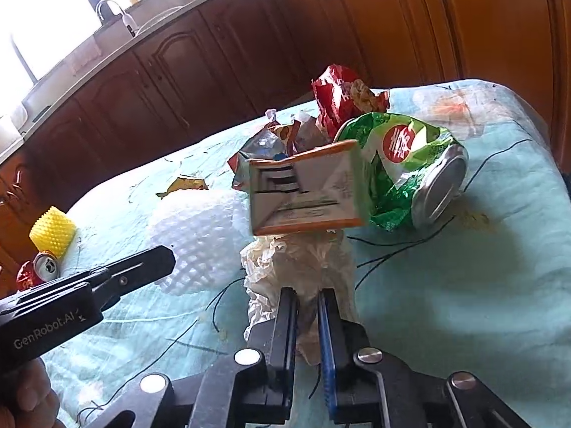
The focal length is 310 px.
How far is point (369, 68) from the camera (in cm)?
103.5
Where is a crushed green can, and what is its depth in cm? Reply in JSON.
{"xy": [407, 169], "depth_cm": 17.4}
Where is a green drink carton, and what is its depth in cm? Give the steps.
Pixel: (302, 194)
Edges: (249, 202), (366, 180)
Span in pixels = √((366 - 249)² + (202 - 180)²) = 119 px
Physical span ≈ 4.6 cm
Distance from the camera = focal length · physical span / span in pixels = 310 · 4.6 / 119 = 12.0 cm
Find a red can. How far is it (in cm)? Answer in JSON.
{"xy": [40, 269], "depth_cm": 35.0}
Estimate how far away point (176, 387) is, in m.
0.068
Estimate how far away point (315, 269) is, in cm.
12.0
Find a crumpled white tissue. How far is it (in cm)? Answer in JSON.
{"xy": [292, 259], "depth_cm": 11.8}
